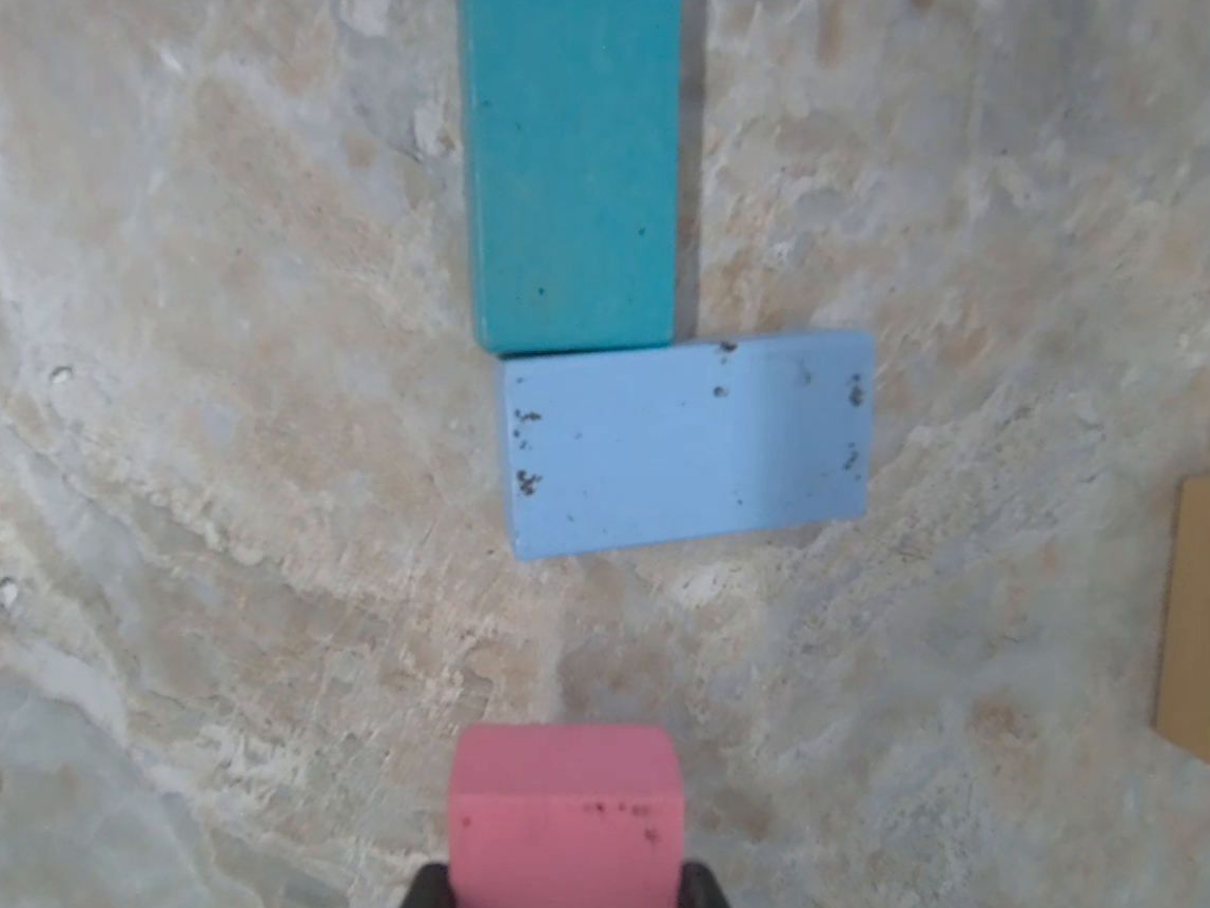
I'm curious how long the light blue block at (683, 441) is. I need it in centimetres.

6.0 centimeters

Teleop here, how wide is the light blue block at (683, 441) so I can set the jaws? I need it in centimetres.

2.9 centimeters

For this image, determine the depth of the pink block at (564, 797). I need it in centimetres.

8.5 centimeters

